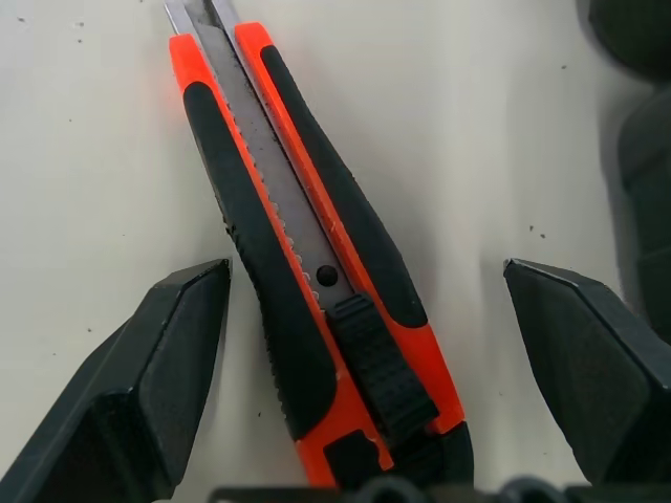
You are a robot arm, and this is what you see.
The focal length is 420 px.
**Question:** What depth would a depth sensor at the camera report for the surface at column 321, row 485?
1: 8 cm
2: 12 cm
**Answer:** 1

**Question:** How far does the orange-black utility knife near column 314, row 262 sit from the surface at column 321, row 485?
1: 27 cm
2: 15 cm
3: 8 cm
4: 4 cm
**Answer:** 4

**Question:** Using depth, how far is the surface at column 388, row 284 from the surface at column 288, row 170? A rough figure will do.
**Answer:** 4 cm

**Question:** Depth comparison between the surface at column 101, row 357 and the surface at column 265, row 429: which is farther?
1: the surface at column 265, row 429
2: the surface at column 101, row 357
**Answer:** 1

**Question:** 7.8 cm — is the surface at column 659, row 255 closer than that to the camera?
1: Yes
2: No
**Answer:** 2

